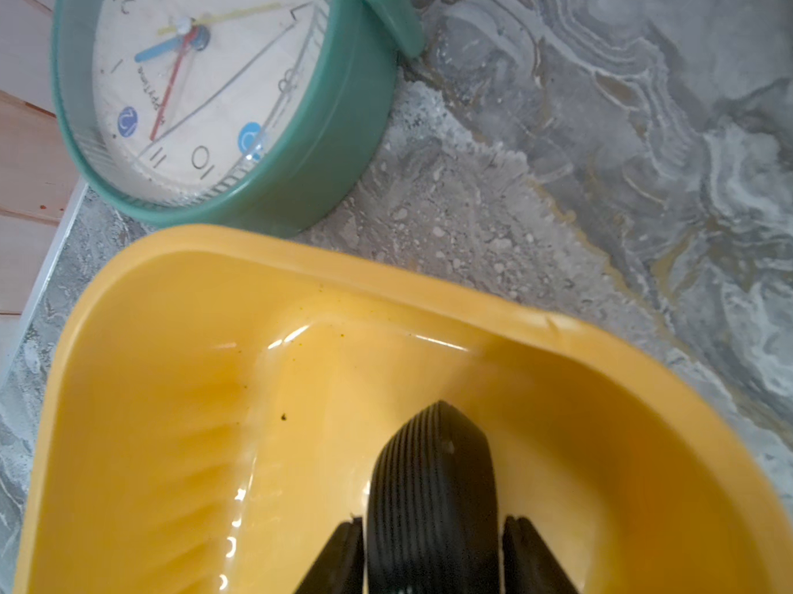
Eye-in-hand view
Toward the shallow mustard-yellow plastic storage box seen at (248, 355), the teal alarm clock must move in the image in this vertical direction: down.
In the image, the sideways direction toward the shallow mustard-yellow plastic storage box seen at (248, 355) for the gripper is left.
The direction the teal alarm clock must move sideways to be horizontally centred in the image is right.
